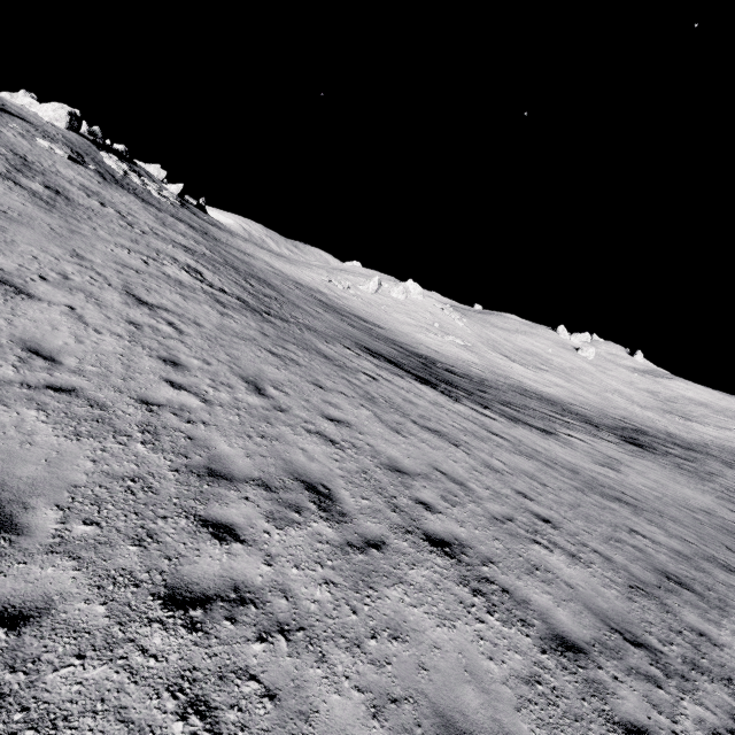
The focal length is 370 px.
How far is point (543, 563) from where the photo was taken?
7199 mm

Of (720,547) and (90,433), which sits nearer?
(90,433)

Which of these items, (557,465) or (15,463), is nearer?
(15,463)

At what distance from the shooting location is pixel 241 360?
35.0 feet

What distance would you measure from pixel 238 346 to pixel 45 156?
26.8m

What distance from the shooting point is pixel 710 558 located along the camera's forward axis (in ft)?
36.5

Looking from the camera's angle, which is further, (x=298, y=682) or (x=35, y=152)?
(x=35, y=152)

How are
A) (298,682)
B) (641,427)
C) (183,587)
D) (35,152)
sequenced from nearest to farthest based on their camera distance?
(298,682), (183,587), (35,152), (641,427)

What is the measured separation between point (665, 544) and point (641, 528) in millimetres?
652

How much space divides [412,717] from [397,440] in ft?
21.5

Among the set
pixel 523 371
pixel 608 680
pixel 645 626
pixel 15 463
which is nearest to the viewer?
pixel 15 463

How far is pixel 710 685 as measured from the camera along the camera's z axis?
5.80 m

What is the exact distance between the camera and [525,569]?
6.76m

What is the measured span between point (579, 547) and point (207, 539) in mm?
8144

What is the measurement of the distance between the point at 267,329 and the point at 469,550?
11.4m

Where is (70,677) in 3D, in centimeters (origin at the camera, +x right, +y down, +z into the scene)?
(-236, 246, 292)

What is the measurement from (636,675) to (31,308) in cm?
1320

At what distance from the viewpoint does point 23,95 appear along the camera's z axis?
135ft

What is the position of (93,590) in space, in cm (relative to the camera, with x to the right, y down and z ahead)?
(-265, 216, 356)

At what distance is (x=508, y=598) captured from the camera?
19.0 ft

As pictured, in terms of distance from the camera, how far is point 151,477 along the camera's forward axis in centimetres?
519

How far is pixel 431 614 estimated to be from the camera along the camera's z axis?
16.1 ft

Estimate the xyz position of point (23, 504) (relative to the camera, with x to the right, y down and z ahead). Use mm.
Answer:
(-3813, 1521, 4074)
